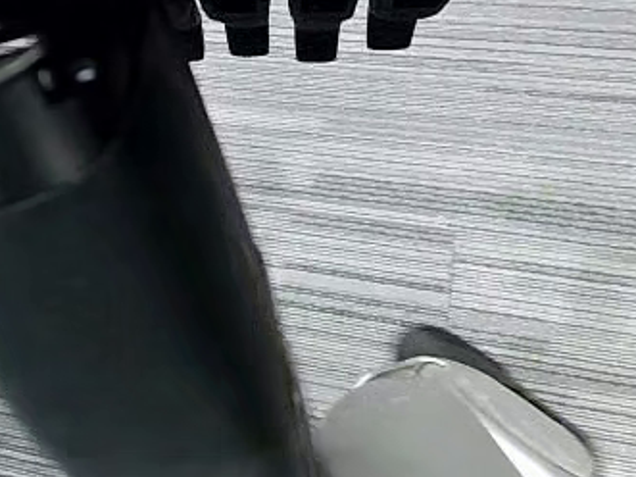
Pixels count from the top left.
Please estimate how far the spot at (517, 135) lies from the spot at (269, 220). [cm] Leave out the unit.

29.6

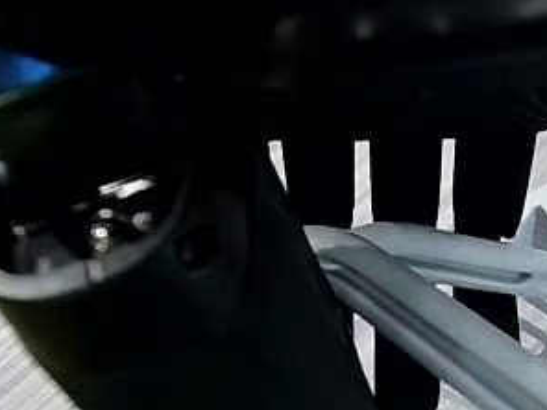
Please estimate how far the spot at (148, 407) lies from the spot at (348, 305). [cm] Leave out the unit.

4.1

